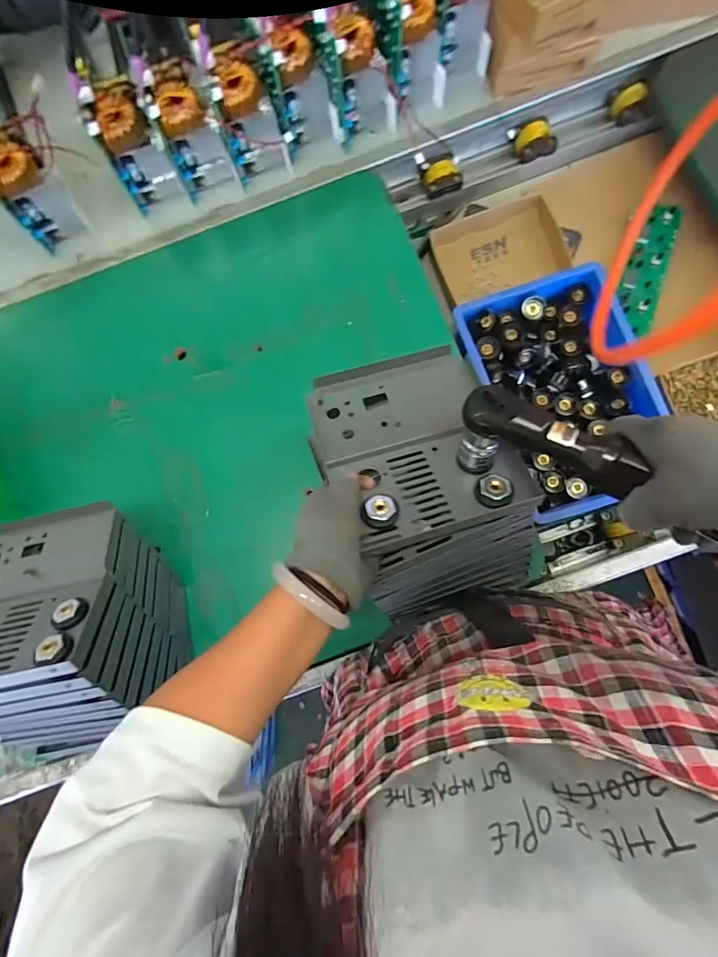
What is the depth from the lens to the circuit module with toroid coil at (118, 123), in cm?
58.2
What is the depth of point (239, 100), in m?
0.550
